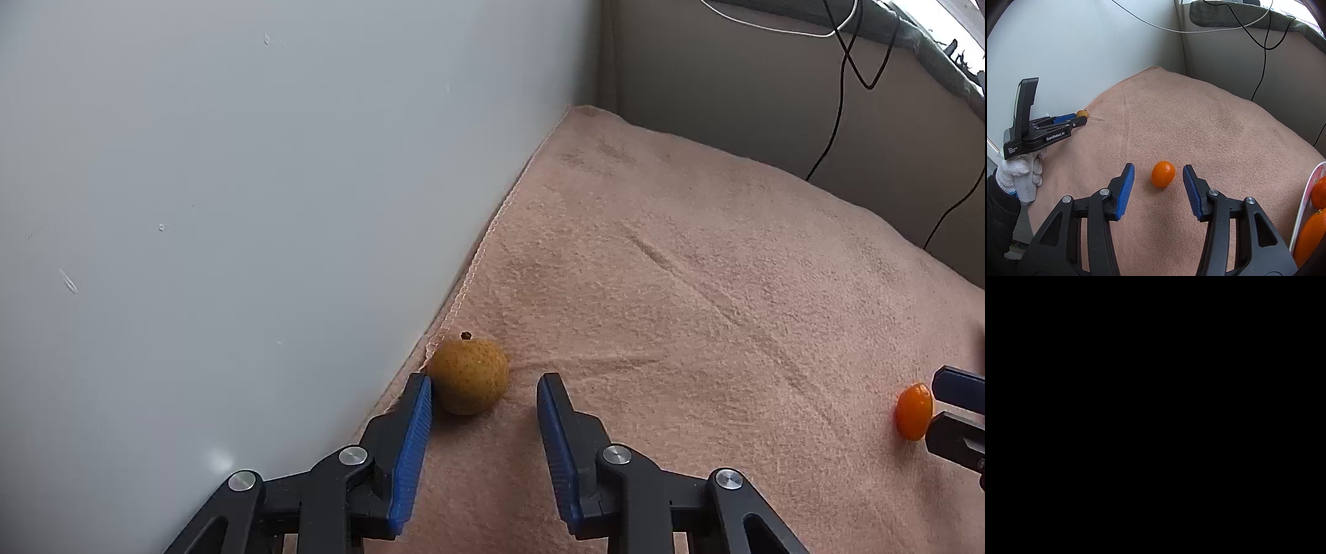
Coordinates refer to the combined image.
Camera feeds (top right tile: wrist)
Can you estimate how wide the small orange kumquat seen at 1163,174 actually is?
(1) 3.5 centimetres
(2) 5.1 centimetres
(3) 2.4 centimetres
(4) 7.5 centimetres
(3)

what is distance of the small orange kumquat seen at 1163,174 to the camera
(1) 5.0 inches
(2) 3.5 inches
(1)

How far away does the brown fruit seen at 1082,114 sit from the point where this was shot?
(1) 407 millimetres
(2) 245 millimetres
(2)

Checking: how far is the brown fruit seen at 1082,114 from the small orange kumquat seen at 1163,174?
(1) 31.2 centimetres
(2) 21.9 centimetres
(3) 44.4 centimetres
(2)

